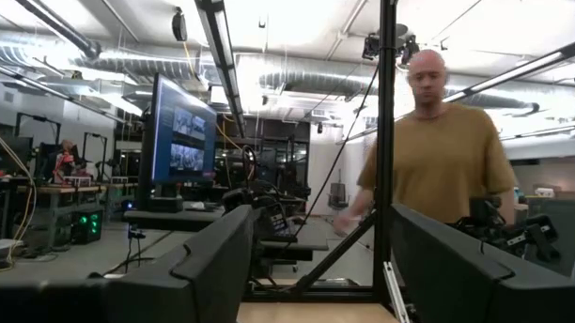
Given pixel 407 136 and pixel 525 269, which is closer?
pixel 525 269

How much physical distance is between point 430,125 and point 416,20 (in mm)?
3207

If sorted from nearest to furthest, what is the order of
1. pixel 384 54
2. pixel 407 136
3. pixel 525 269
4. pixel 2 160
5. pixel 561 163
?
pixel 525 269, pixel 384 54, pixel 407 136, pixel 2 160, pixel 561 163

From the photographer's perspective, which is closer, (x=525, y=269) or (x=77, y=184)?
(x=525, y=269)

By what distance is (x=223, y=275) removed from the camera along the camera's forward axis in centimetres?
7.5

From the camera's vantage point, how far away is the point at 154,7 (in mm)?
3870

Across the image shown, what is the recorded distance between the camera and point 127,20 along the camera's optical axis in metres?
4.150

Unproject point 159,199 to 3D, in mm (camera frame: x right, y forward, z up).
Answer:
(-507, 1203, -150)

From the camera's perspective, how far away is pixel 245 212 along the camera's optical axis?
0.098 metres

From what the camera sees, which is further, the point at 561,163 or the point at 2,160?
the point at 561,163

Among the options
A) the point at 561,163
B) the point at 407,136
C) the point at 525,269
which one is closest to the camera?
the point at 525,269

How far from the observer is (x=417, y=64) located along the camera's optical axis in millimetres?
1122

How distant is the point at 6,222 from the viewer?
388.5cm

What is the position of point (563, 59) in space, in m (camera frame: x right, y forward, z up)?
(2.466, 2.667, 0.912)

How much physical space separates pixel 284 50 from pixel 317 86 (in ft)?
2.671

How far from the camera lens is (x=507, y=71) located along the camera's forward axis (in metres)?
3.209

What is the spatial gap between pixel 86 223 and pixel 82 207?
31.0 cm

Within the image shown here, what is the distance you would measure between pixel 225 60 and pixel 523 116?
5113 mm

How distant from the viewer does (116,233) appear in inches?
208.76

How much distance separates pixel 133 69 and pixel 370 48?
3698mm

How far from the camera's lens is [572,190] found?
444.7 centimetres

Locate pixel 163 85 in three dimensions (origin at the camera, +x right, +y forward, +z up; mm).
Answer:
(-487, 1190, 296)

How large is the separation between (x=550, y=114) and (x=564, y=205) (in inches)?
175.13
